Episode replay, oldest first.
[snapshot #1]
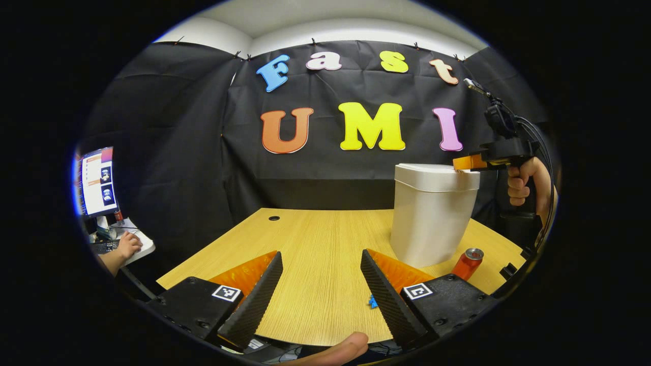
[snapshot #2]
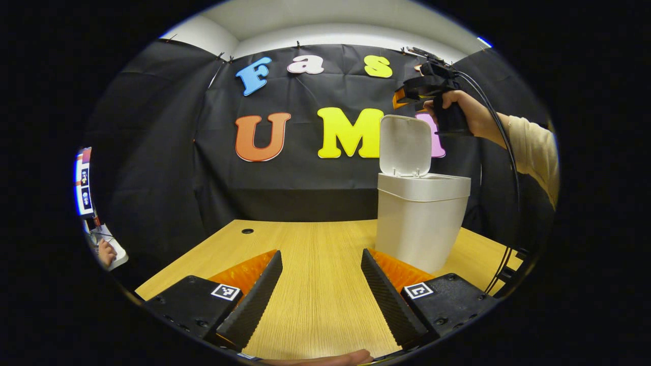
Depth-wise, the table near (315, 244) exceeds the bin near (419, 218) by 26.9 centimetres.
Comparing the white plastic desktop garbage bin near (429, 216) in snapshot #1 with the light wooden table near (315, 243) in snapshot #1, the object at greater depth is the light wooden table.
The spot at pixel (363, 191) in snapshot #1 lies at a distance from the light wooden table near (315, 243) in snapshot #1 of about 40.5 centimetres.
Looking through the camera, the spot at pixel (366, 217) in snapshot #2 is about 75.4 centimetres away.
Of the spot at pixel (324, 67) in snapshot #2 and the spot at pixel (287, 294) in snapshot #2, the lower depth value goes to the spot at pixel (287, 294) in snapshot #2.
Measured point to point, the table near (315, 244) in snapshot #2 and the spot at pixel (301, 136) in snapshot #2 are 52.1 centimetres apart.
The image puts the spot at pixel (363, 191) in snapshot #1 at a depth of 77.1 centimetres.
